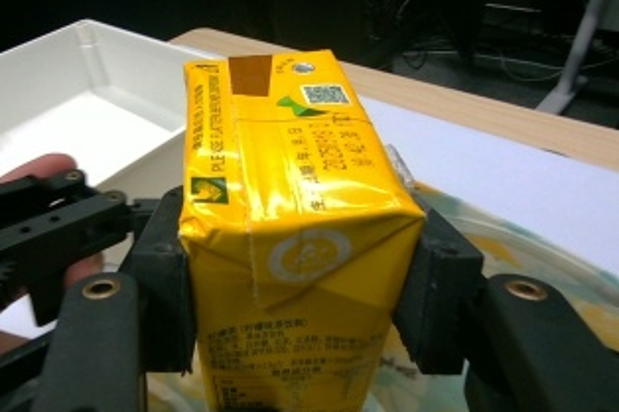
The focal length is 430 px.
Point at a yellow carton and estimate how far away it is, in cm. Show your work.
Pixel: (302, 217)
Edge pixels: (181, 232), (414, 241)
Apparent span = sqrt((414 - 181)^2 + (241 - 232)^2) = 233 px
Real span: about 4.1 cm
Depth = focal length * real span / apparent span = 430 * 4.1 / 233 = 7.6 cm
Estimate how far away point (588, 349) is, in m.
0.055
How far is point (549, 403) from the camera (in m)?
0.048
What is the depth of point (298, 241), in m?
0.073
